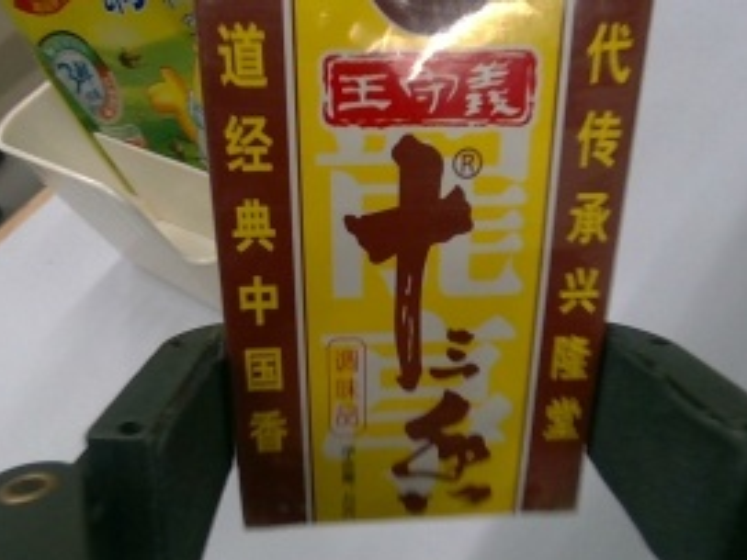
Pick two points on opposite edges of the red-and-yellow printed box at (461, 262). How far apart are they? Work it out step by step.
True size ≈ 5.1 cm
Endpoints: (221, 262), (610, 262)
Apparent size = 610 - 221 = 389 px
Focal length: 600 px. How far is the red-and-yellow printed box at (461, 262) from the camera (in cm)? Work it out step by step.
Distance from the camera = focal length · true size / apparent size = 600 · 5.1 / 389 = 7.9 cm
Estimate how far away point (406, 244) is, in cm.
7.7
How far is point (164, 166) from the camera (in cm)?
28.1
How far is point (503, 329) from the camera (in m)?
0.082
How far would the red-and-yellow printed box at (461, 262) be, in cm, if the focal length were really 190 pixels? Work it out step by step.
Distance from the camera = focal length · true size / apparent size = 190 · 5.1 / 389 = 2.5 cm
